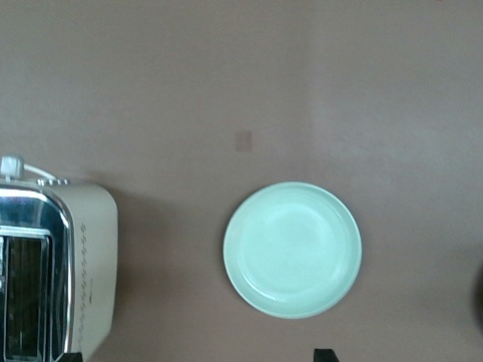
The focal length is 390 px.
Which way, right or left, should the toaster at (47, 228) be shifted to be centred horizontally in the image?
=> right
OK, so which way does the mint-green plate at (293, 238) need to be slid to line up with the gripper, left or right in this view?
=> left
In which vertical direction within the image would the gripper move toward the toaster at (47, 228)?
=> up
